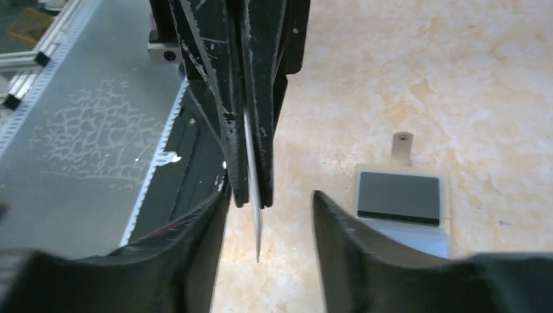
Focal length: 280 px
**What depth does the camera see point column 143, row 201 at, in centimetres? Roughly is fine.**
40 cm

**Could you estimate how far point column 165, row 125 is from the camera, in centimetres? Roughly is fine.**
46 cm

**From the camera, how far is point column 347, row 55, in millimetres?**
444 mm

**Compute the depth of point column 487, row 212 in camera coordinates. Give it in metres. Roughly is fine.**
0.30 m

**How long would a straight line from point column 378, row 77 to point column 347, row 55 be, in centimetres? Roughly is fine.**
7 cm

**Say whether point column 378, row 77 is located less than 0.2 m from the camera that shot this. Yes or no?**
No

